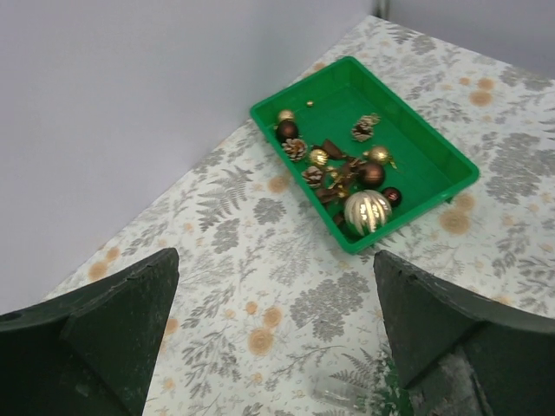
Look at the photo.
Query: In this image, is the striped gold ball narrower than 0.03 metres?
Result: Nope.
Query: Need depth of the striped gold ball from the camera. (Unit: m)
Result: 0.514 metres.
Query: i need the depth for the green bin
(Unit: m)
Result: 0.558 metres.
